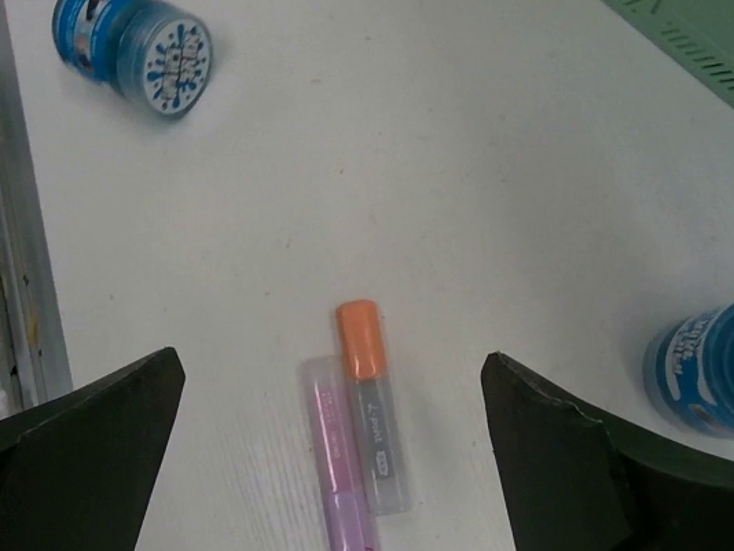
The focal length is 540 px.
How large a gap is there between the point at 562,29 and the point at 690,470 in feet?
1.120

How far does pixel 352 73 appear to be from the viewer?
358 millimetres

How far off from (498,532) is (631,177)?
0.709 feet

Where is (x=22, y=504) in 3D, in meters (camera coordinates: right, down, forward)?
(-0.052, 0.035, 0.078)

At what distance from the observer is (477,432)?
0.295 metres

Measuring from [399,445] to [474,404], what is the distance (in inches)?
1.90

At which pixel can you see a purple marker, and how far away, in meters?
(342, 482), 0.282 meters

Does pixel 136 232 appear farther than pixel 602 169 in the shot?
Yes

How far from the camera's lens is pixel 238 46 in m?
0.372

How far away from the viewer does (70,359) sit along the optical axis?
329 millimetres

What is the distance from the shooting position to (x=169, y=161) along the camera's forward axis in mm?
356

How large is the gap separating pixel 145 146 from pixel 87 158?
0.137 feet

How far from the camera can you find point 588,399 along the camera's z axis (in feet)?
0.964

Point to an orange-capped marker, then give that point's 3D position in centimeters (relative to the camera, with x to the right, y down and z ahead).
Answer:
(374,421), at (0.4, 8.0, 29.3)

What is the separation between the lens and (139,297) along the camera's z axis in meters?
0.335

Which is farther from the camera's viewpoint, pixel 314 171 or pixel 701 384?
pixel 314 171

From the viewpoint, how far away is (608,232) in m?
0.315

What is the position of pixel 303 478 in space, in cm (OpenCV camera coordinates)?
(-3.6, 11.5, 29.8)
